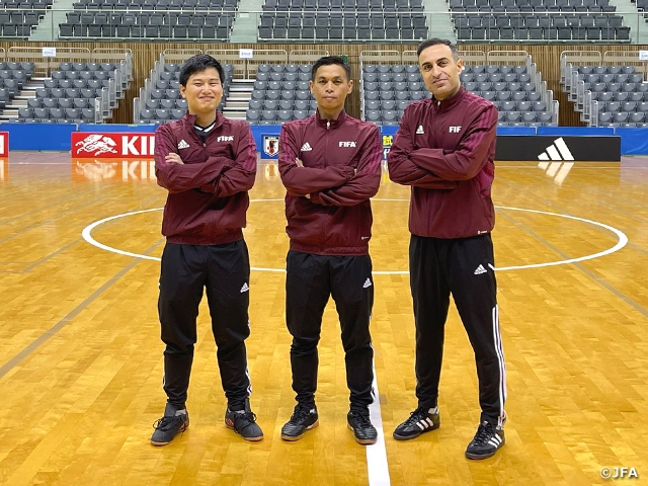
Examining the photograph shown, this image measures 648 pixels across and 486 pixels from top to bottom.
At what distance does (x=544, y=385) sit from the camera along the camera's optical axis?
15.3 feet

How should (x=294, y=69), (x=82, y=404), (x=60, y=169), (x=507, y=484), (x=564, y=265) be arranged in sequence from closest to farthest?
1. (x=507, y=484)
2. (x=82, y=404)
3. (x=564, y=265)
4. (x=60, y=169)
5. (x=294, y=69)

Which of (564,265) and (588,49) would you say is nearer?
(564,265)

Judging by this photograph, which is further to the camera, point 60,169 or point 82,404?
point 60,169

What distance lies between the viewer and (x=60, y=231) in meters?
9.76

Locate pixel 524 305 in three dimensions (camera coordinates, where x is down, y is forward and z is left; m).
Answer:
(0.47, 6.45, -1.50)

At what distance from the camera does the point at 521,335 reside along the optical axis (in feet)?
18.5

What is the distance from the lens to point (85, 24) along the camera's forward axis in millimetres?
25719

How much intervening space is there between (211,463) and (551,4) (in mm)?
25572

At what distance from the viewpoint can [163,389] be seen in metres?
4.30

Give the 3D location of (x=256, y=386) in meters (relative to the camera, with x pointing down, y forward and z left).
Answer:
(0.78, 4.68, 0.37)

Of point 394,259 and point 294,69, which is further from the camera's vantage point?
point 294,69

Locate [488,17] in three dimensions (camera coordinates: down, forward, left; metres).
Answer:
(-6.73, 25.78, -4.92)

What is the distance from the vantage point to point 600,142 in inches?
790

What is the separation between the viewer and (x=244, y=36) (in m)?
26.0

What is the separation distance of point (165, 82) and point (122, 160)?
5.07 metres

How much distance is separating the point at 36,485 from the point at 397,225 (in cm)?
753

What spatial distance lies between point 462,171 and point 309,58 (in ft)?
74.1

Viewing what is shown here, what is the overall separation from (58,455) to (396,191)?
432 inches

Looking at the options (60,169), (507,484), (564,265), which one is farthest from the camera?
(60,169)

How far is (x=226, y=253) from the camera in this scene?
13.0ft

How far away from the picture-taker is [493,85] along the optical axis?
2373 centimetres

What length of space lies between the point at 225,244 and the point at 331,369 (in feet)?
4.39
